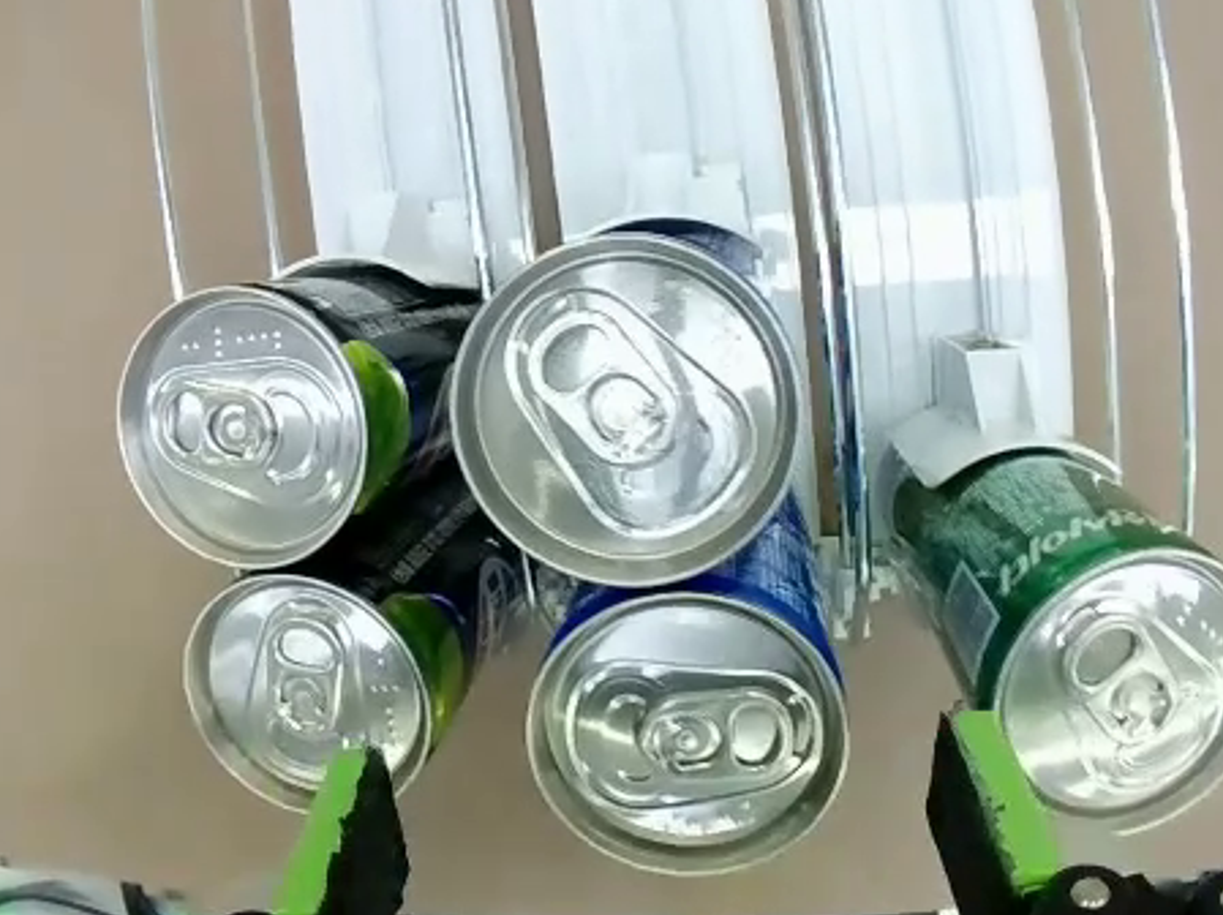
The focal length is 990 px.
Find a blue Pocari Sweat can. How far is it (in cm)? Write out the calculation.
Pixel: (687, 717)
Edge pixels: (537, 780), (832, 653)
Span in pixels = √((832 - 537)² + (780 - 653)²) = 321 px
True span ≈ 5.2 cm
Depth = focal length · true span / span in pixels = 990 · 5.2 / 321 = 16.0 cm
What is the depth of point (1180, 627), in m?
0.135
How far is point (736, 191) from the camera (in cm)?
25.5
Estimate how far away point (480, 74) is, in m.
0.262
